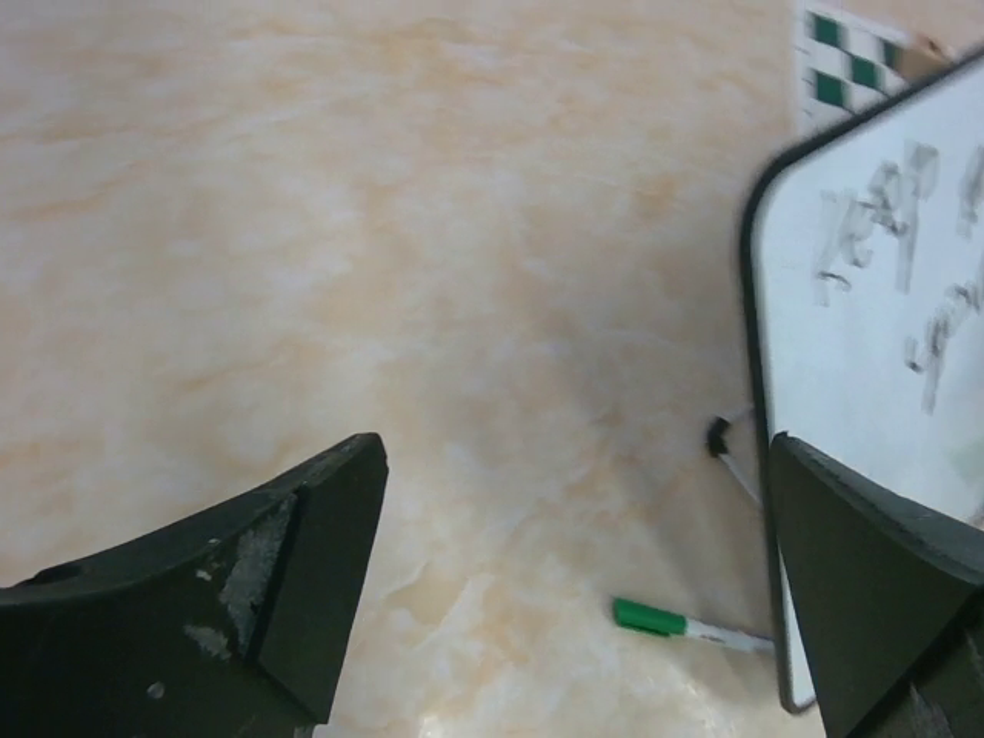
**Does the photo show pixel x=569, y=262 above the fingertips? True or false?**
True.

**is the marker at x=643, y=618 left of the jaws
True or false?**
False.

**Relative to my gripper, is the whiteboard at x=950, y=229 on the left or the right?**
Right.

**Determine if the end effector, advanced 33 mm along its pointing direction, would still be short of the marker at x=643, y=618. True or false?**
True.

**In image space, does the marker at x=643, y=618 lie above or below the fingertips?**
Below.

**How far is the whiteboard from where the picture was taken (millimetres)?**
Approx. 276 mm.

